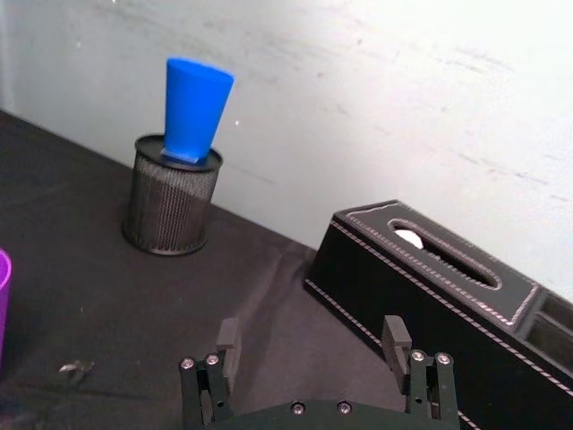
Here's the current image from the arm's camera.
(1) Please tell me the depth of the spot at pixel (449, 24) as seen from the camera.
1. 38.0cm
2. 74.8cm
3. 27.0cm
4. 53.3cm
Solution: 4
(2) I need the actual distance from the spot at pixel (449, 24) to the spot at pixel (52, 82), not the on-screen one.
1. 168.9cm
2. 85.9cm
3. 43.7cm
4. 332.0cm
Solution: 2
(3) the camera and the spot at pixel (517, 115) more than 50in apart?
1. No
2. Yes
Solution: 1
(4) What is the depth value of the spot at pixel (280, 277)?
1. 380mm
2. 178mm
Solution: 1
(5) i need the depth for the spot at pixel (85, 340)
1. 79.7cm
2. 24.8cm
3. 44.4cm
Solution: 2
